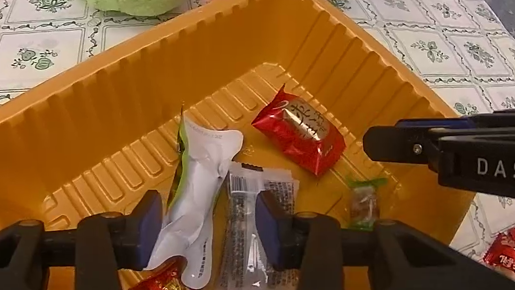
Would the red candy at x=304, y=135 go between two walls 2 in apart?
Yes.
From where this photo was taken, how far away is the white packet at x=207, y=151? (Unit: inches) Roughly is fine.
9 in.
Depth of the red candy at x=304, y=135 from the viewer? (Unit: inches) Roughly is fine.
9 in.
